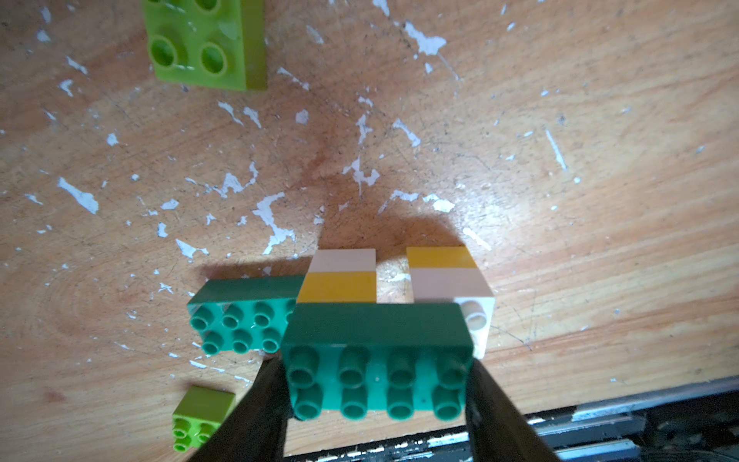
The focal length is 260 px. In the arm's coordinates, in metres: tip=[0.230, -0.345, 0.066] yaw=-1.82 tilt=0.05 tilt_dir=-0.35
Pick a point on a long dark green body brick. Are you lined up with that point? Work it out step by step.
Long dark green body brick: pixel (370, 357)
Where the gripper would land: (374, 371)
Offset right in the image: about -0.001 m
Offset up in the image: about 0.015 m
Image right, in the arm's axes = (cos(yaw), sin(yaw)) = (cos(-1.82), sin(-1.82)) = (-0.247, -0.969)
Image up, in the arm's axes = (-sin(yaw), cos(yaw)) = (0.969, -0.247)
Move = offset right * image right + offset up * image up = -0.001 * (-0.247, -0.969) + 0.015 * (0.969, -0.247) = (0.015, -0.003) m
New position = tip + move = (0.230, -0.345) + (0.015, -0.003) = (0.245, -0.348) m
Distance to move = sqrt(0.015^2 + (-0.003)^2) = 0.015 m
Lined up (within 0.02 m)? 0.015 < 0.02, so yes
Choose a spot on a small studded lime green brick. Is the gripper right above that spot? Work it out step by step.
Small studded lime green brick: pixel (204, 409)
Where the gripper would land: (374, 371)
Offset right in the image: about -0.115 m
Offset up in the image: about -0.092 m
Image right, in the arm's axes = (cos(yaw), sin(yaw)) = (cos(-1.82), sin(-1.82)) = (-0.247, -0.969)
Image up, in the arm's axes = (-sin(yaw), cos(yaw)) = (0.969, -0.247)
Move = offset right * image right + offset up * image up = -0.115 * (-0.247, -0.969) + (-0.092) * (0.969, -0.247) = (-0.061, 0.134) m
New position = tip + move = (0.230, -0.345) + (-0.061, 0.134) = (0.169, -0.211) m
Distance to move = sqrt((-0.061)^2 + 0.134^2) = 0.147 m
Lined up (within 0.02 m)? 0.147 >= 0.02, so no
